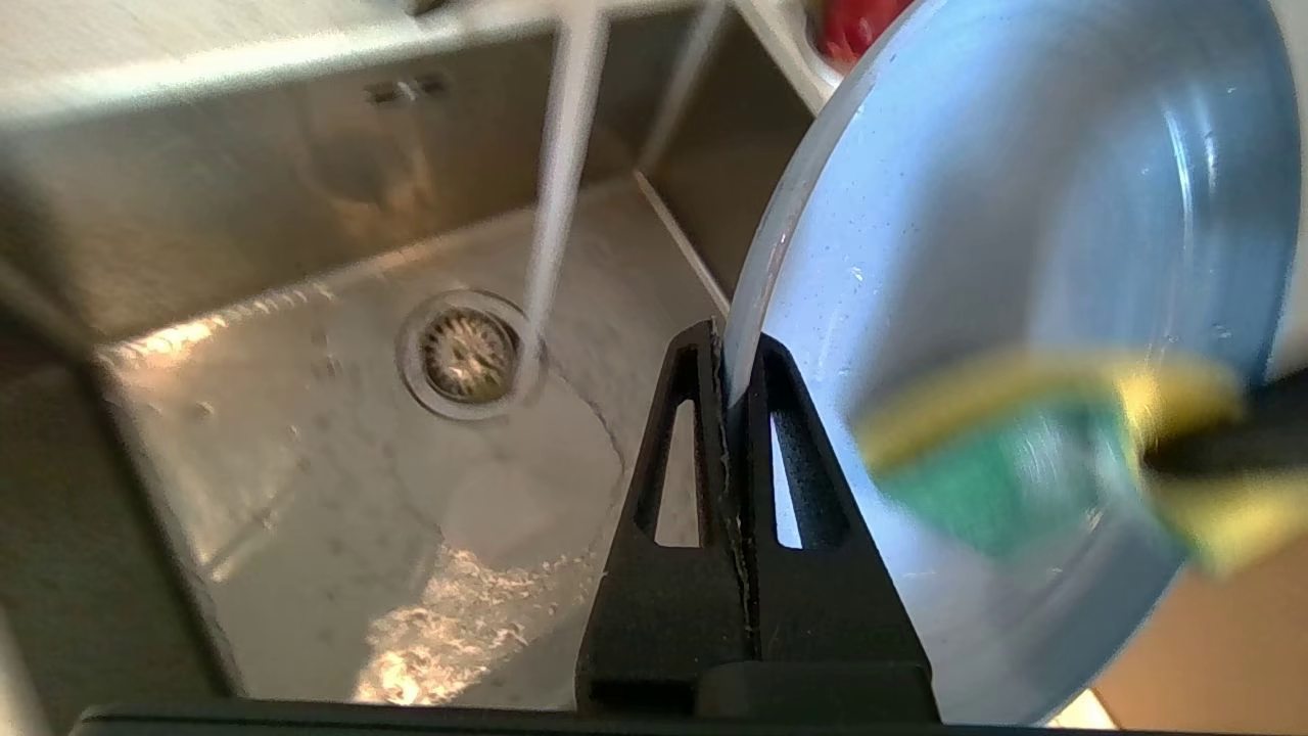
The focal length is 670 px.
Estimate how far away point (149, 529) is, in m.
0.44
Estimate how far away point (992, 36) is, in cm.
14.3
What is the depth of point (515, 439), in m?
0.56
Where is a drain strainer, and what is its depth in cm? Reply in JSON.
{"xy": [461, 343], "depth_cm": 57.3}
